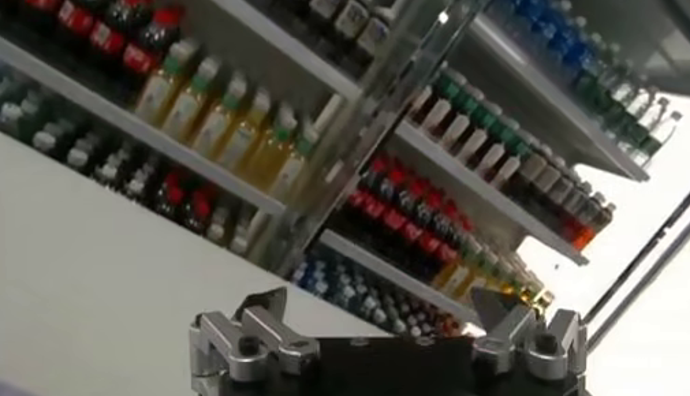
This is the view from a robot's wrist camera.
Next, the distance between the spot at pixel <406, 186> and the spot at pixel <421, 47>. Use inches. About 16.2 inches.
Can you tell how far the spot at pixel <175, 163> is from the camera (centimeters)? About 123.5 centimeters.
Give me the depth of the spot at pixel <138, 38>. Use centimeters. About 98.4 centimeters.
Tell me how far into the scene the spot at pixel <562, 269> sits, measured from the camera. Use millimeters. About 1710 millimeters.
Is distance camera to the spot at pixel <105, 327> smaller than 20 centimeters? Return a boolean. False
